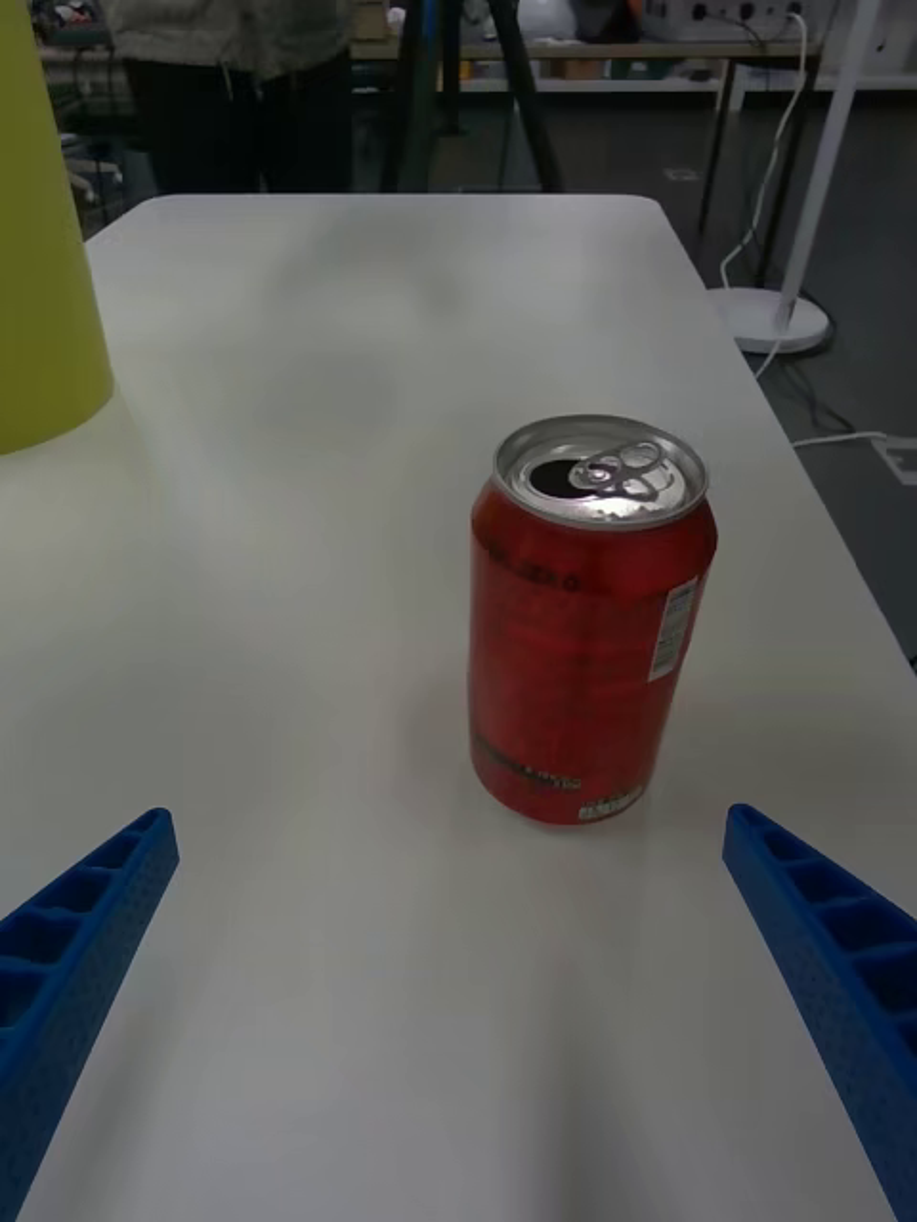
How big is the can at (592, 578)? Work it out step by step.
Real span ≈ 12.9 cm
Edges: (587, 822), (596, 416)
Span in the image = sqrt((596 - 587)^2 + (822 - 416)^2) = 406 px
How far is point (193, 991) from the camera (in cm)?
21.7
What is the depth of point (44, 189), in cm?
40.9
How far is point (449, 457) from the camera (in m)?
0.442
